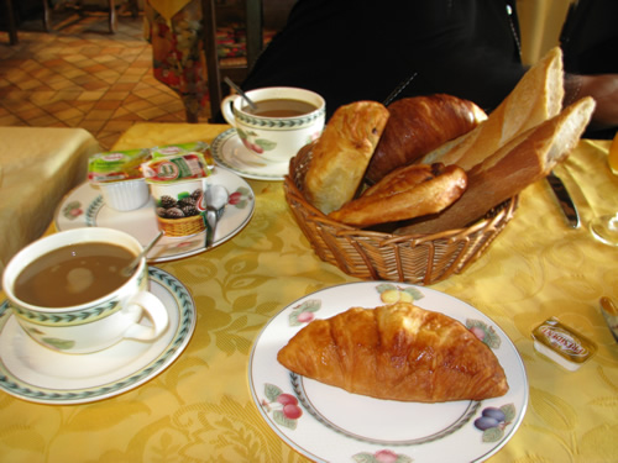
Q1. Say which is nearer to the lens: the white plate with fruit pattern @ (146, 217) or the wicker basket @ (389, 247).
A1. The wicker basket sits closer.

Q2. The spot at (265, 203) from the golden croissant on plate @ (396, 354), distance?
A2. About 295 mm, straight-line.

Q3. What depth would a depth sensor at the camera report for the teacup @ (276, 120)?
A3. It's 785 mm away.

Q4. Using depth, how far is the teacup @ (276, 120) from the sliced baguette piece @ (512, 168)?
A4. My estimate is 286 mm.

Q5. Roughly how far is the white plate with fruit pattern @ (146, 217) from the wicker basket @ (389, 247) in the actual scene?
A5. Roughly 270 mm in a straight line.

